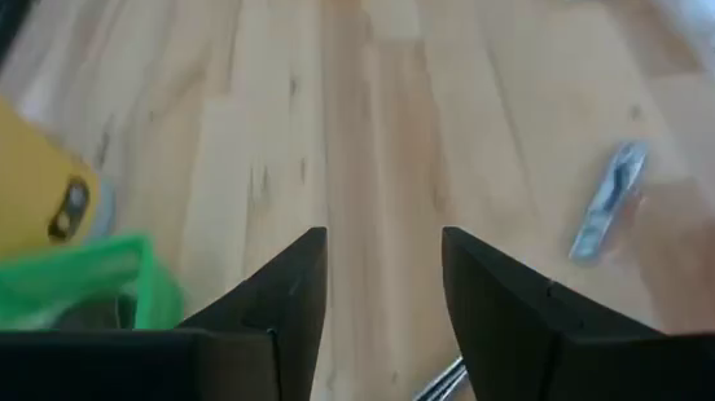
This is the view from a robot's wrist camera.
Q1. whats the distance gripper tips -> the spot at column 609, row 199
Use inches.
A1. The fingertips are 7.0 inches from the spot at column 609, row 199.

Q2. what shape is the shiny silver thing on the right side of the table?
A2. It's long and narrow, like a slim strip.

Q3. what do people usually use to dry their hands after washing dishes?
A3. A towel

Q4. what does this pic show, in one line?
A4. A blurry gripper-camera view of a wooden tabletop with a green container, a yellow object and a couple of shiny metallic items.

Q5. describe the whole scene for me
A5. Two black gripper fingers reach in from the bottom over a light wooden surface with visible planks and grain. On the left there's a bright green plastic container and a yellow object with a dark patch, while a shiny silver item lies on the right. Part of another thin metallic item shows at the bottom between the fingers, and the view is rather blurry.

